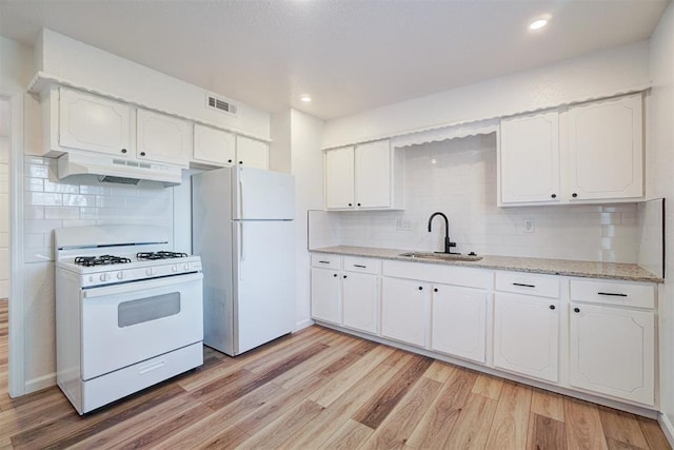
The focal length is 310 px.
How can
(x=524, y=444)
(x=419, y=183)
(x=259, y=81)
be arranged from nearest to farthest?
1. (x=524, y=444)
2. (x=259, y=81)
3. (x=419, y=183)

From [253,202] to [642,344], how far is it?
9.72ft

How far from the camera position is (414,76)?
2.68 meters

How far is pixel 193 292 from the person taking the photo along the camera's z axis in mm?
2439

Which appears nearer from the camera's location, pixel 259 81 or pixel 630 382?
pixel 630 382

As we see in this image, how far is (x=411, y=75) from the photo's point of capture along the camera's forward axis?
8.74ft

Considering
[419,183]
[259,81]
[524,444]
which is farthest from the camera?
[419,183]

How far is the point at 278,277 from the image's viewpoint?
10.2 feet

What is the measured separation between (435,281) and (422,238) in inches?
31.1

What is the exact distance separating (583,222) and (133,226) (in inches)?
150

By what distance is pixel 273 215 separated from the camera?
3027mm

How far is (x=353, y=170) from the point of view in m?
3.55

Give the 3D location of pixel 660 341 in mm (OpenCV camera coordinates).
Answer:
(1910, 689, 1806)

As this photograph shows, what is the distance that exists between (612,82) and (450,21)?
1325mm

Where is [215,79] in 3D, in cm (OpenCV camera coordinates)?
(-110, -131, 276)

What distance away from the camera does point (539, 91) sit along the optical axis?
8.14 ft

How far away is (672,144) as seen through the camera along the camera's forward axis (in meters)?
1.66

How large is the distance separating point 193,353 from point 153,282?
0.68m

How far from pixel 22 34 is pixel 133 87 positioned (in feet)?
2.15

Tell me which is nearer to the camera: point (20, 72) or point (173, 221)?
point (20, 72)

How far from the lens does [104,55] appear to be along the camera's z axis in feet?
7.60

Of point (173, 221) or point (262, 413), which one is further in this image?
point (173, 221)

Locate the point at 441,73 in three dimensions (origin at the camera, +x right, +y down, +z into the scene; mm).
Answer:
(898, -1299, 2623)
